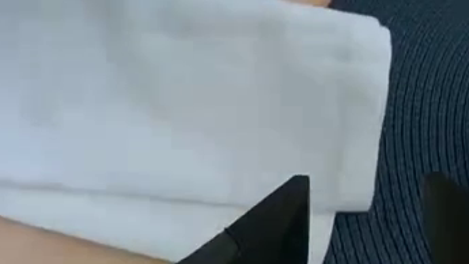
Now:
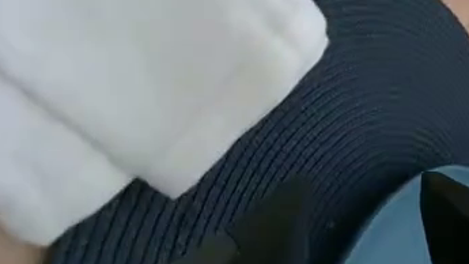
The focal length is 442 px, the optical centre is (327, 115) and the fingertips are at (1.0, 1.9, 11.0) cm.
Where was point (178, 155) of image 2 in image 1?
[346, 180]
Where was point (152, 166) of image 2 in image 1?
[339, 198]
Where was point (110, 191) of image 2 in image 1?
[327, 230]
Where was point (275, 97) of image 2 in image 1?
[377, 104]
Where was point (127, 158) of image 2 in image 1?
[319, 204]
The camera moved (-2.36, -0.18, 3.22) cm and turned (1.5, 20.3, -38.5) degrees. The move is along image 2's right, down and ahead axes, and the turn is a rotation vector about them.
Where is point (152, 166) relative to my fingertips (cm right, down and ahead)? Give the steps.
Same point in image 1: (339, 198)
Lens distortion: small
Without the rotation = (339, 198) rotated by (-1.5, -20.3, 38.5) degrees = (124, 151)
Shift in x = 124 - 152 = -28 px
Pixels from centre = 124 - 327 = -203 px
Depth = (focal length * move right - pixels from centre * move ahead) / shift = (442 * (-2.36) - (-203) * 3.22) / (-28) = (-1043.12 - (-653.66)) / (-28) = -389.46 / (-28) = 13.9 cm
Right of the camera = (x - centre x) * depth / focal length = (152 - 327) * 13.9 / 442 = -5.5 cm
Down from the camera = (y - centre y) * depth / focal length = (166 - 115) * 13.9 / 442 = 1.6 cm
From the fingertips = (right, down, depth) - fingertips = (-5.5, 1.6, 13.9) - (1.0, 1.9, 11.0) = (-6.5, -0.3, 2.9) cm
Is that point where the fingertips would close? no
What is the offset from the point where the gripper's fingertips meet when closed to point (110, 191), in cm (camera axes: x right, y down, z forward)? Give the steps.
Same point in image 1: (327, 230)
Lens distortion: small, but the parallax is too slight for a reliable depth
Estimated depth ~ 13.9 cm
Right of the camera = (x - centre x) * depth / focal length = (110 - 327) * 13.9 / 442 = -6.8 cm
Down from the camera = (y - centre y) * depth / focal length = (191 - 115) * 13.9 / 442 = 2.4 cm
From the fingertips = (right, down, depth) - fingertips = (-6.8, 2.4, 13.9) - (1.0, 1.9, 11.0) = (-7.8, 0.5, 2.9) cm
Is that point where the fingertips would close? no
